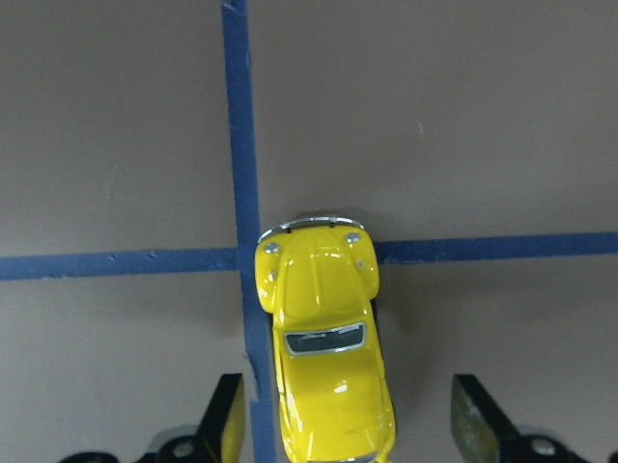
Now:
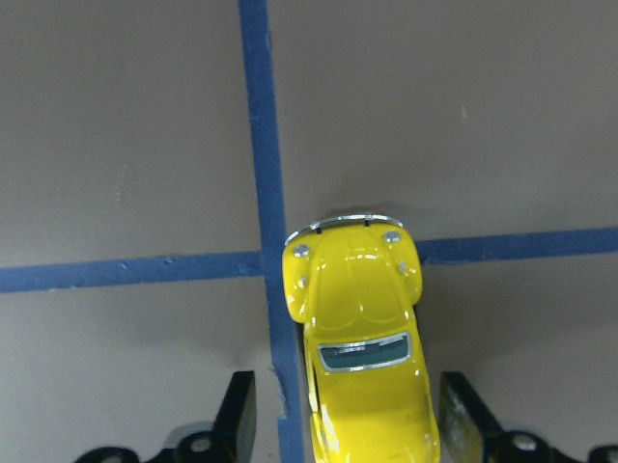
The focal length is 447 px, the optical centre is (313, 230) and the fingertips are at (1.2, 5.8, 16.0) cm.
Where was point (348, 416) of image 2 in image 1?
[309, 396]
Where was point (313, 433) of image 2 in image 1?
[281, 414]
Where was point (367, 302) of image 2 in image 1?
[329, 295]
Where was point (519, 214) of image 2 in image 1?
[469, 221]
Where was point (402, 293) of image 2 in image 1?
[360, 288]
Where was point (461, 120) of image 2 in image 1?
[418, 135]
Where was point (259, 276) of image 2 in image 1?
[234, 270]
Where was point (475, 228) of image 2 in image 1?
[429, 231]
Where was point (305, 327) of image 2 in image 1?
[274, 317]
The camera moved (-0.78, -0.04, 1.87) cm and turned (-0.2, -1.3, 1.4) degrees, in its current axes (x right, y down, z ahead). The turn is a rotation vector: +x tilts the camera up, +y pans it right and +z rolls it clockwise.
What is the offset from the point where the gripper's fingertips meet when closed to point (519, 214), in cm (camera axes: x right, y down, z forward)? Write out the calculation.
Match in image 1: (469, 221)
Lens distortion: small
Without the rotation = (469, 221) rotated by (0.2, 1.3, -1.4) degrees = (480, 215)
Shift in x = 480 − 519 = -39 px
Pixels from centre = 480 − 313 = 167 px
Depth = (focal length × move right − pixels from centre × move ahead) / shift = (447 × (-0.78) − 167 × 1.87) / (-39) = (-348.66 − 312.29) / (-39) = -660.95 / (-39) = 16.9 cm
Right of the camera = (x − centre x) × depth / focal length = (519 − 313) × 16.9 / 447 = 7.8 cm
Down from the camera = (y − centre y) × depth / focal length = (214 − 230) × 16.9 / 447 = -0.6 cm
Offset = (right, down, depth) − fingertips = (7.8, -0.6, 16.9) − (1.2, 5.8, 16.0) = (6.6, -6.4, 0.9) cm
Between the fingers? no
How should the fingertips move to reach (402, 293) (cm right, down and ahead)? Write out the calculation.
Match in image 1: (360, 288)
Lens distortion: small
Without the rotation = (360, 288) rotated by (0.2, 1.3, -1.4) degrees = (372, 285)
Shift in x = 372 − 402 = -30 px
Pixels from centre = 372 − 313 = 59 px
Depth = (focal length × move right − pixels from centre × move ahead) / shift = (447 × (-0.78) − 59 × 1.87) / (-30) = (-348.66 − 110.33) / (-30) = -458.99 / (-30) = 15.3 cm
Right of the camera = (x − centre x) × depth / focal length = (402 − 313) × 15.3 / 447 = 3.0 cm
Down from the camera = (y − centre y) × depth / focal length = (293 − 230) × 15.3 / 447 = 2.2 cm
Offset = (right, down, depth) − fingertips = (3.0, 2.2, 15.3) − (1.2, 5.8, 16.0) = (1.8, -3.6, -0.7) cm
Between the fingers? no
